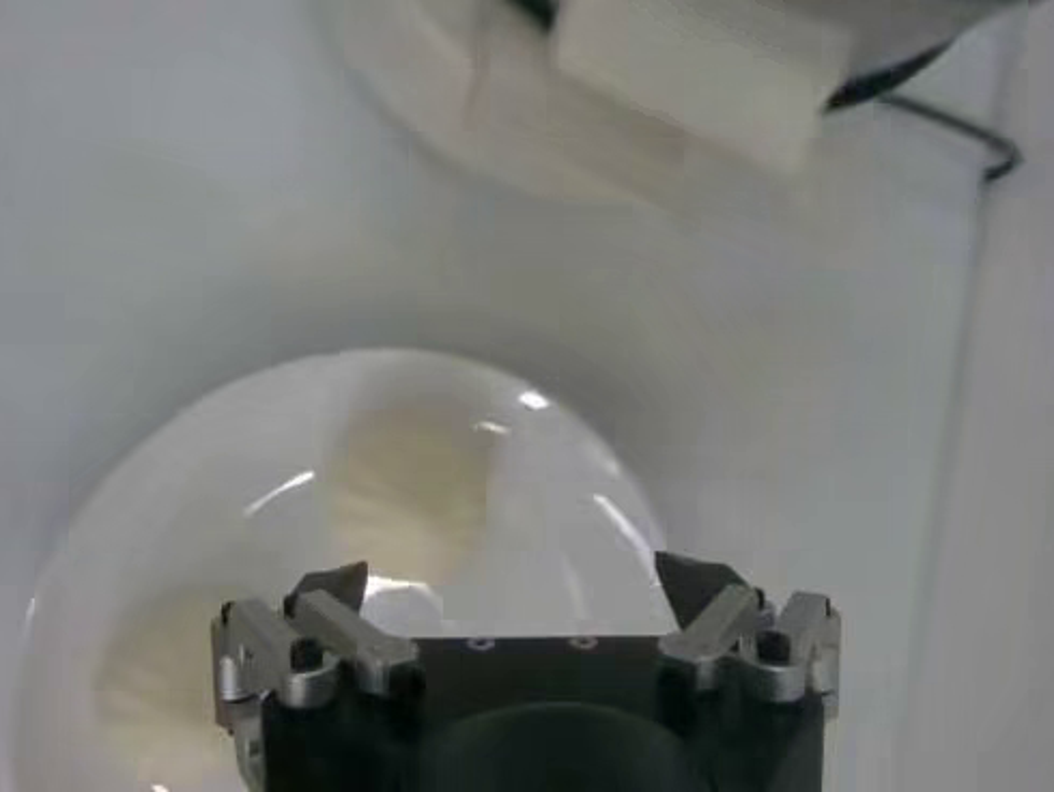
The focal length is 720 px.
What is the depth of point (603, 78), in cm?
18.9
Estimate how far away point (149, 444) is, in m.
0.300
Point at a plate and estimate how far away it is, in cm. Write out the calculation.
Position in the image: (175, 560)
Edges: (22, 664), (607, 448)
Span in pixels = √((607 − 22)² + (664 − 448)²) = 624 px
Real span ≈ 27.7 cm
Distance = focal length × real span ÷ span in pixels = 720 × 27.7 ÷ 624 = 32.0 cm
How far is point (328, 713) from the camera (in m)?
0.143
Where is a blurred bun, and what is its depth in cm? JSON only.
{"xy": [416, 478], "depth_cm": 35.1}
